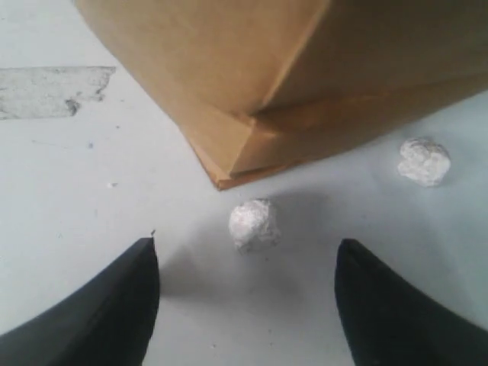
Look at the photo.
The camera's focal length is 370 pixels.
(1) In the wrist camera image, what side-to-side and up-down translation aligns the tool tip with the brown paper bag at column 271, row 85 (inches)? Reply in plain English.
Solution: You'd go 0.1 in to the right and 2.5 in up.
